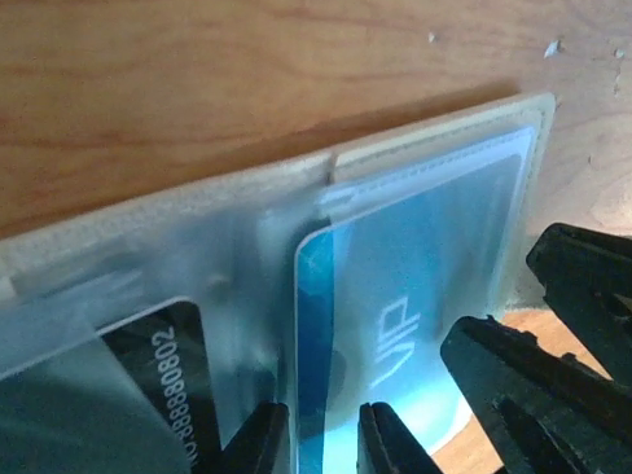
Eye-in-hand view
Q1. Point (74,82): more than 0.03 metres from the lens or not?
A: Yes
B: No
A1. A: Yes

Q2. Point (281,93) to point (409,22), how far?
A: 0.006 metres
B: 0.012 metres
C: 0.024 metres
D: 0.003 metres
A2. C: 0.024 metres

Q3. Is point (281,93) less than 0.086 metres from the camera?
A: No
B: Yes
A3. B: Yes

